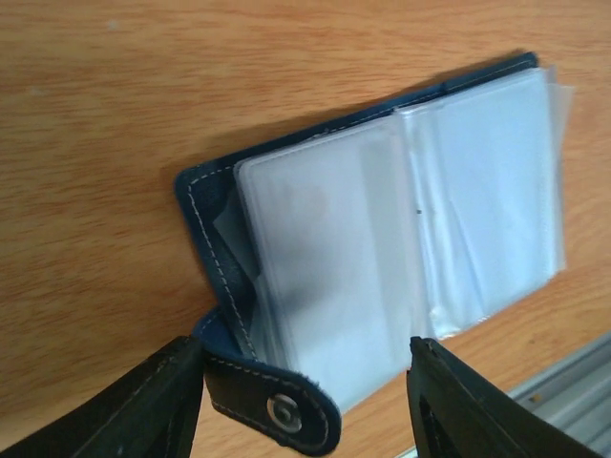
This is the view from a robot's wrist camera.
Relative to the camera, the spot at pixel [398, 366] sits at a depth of 14.1 centimetres.
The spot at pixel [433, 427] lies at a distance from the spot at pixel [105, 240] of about 9.1 centimetres.
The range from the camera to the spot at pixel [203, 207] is 10.5 centimetres.
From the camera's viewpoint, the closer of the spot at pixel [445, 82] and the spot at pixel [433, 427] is the spot at pixel [433, 427].
